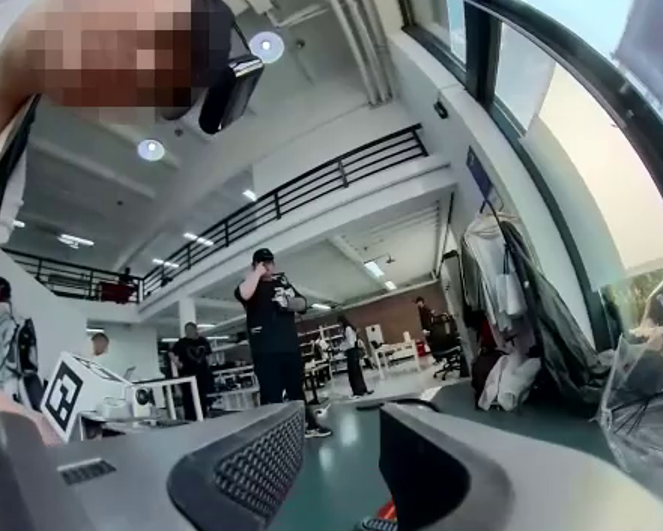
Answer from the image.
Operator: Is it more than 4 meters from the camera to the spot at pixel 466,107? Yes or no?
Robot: no
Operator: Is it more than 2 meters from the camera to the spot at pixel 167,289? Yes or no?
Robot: yes
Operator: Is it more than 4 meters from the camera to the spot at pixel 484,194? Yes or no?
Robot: no
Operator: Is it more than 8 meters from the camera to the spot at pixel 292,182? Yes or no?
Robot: no
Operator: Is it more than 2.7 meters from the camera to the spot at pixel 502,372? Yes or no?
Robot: no
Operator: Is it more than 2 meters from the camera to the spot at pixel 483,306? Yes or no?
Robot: no
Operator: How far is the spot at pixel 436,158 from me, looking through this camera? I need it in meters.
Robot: roughly 2.82 meters
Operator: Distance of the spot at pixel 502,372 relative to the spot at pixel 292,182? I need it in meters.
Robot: roughly 4.07 meters
